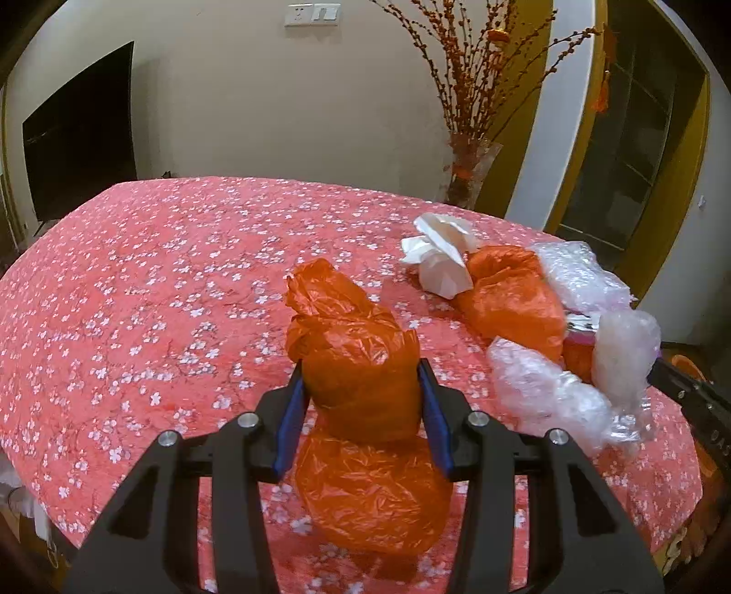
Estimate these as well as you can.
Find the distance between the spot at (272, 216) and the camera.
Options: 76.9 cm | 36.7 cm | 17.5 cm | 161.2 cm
36.7 cm
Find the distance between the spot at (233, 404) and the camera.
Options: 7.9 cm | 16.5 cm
16.5 cm
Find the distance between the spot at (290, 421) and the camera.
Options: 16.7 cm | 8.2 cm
8.2 cm
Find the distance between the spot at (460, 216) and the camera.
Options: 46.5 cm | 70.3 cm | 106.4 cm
46.5 cm
